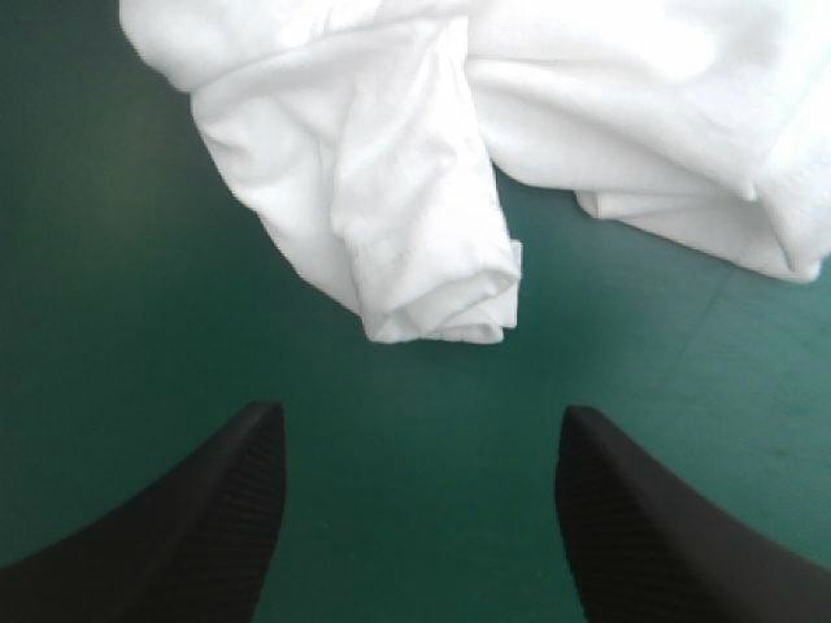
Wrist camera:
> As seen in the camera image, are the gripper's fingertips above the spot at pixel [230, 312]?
No.
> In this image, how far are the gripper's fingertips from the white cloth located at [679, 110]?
It measures 9.9 cm.
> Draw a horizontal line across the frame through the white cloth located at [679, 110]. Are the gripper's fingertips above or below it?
The gripper's fingertips appear below the white cloth located at [679, 110] in the frame.
